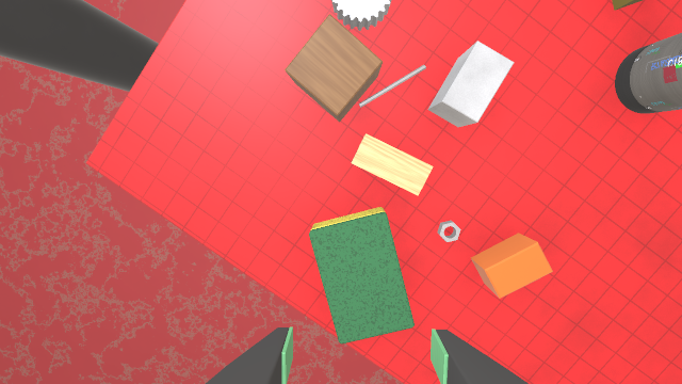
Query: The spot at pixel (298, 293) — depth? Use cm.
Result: Its depth is about 30.6 cm.
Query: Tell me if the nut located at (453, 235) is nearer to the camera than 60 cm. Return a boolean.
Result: true
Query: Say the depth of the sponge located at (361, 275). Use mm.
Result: Maybe 270 mm.
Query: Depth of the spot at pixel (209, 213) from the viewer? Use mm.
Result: That's 300 mm.
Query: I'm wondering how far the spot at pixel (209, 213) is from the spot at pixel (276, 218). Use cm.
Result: I get 6.1 cm.
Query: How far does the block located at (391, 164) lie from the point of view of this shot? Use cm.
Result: Maybe 26.3 cm.
